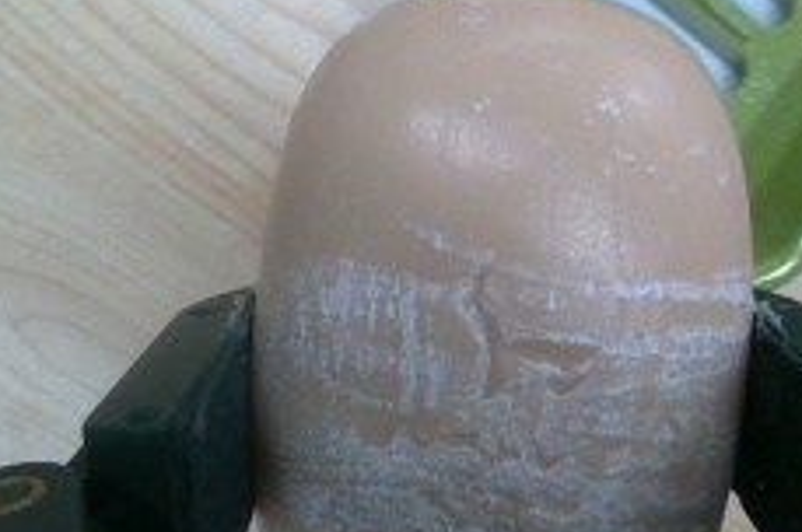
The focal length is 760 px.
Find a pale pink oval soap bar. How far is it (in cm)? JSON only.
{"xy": [506, 278], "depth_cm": 7.1}
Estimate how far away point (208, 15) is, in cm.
16.6
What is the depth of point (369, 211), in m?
0.074
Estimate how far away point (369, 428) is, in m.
0.077
